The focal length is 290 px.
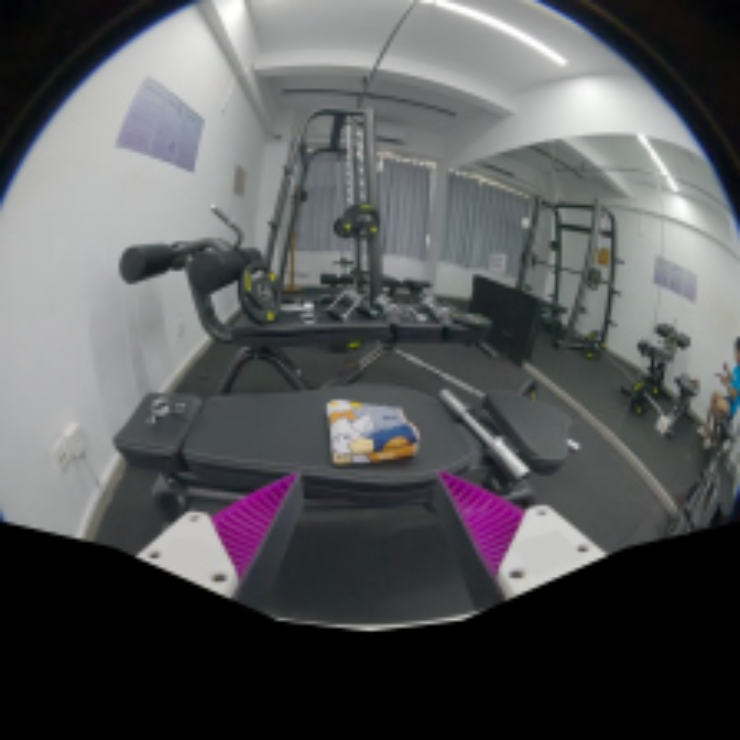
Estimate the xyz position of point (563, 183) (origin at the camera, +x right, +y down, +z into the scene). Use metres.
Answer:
(4.060, -3.903, 4.008)

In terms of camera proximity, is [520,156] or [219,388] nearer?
[219,388]

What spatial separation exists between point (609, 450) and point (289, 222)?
427.6cm

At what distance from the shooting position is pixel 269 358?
1.250 m

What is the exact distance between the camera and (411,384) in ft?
6.729

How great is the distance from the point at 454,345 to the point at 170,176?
116.13 inches

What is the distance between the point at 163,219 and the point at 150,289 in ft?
1.420

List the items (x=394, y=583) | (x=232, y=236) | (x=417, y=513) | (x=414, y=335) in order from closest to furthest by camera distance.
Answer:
1. (x=394, y=583)
2. (x=417, y=513)
3. (x=414, y=335)
4. (x=232, y=236)

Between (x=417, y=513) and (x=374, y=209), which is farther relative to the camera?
(x=374, y=209)

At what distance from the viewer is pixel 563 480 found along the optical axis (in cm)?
125.5

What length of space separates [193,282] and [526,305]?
2.765 m

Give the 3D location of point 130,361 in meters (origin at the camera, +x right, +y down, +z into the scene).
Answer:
(-1.208, -0.035, 1.071)

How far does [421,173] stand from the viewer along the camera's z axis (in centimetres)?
430.0

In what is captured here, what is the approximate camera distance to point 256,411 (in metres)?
0.690

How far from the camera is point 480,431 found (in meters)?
0.763

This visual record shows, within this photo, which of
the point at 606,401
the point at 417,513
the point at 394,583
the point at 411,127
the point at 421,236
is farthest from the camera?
the point at 421,236

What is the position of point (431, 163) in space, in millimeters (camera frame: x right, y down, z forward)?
(1089, -3678, 4132)

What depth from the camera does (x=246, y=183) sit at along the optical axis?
269.6 cm

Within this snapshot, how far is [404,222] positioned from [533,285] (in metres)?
2.940

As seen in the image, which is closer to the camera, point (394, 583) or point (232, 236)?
point (394, 583)

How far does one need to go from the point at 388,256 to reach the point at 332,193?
1.528m

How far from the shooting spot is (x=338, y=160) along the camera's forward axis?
12.824 feet

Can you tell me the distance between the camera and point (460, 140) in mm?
3225
